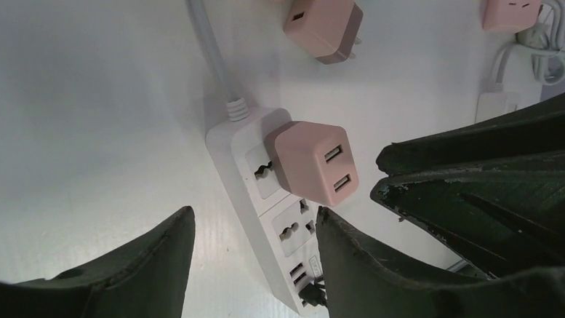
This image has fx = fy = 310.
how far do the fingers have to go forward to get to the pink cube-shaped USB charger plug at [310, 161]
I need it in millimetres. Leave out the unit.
25
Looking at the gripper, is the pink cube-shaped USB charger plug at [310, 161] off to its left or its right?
right
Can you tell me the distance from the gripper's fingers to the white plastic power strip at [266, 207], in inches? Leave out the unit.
2.0
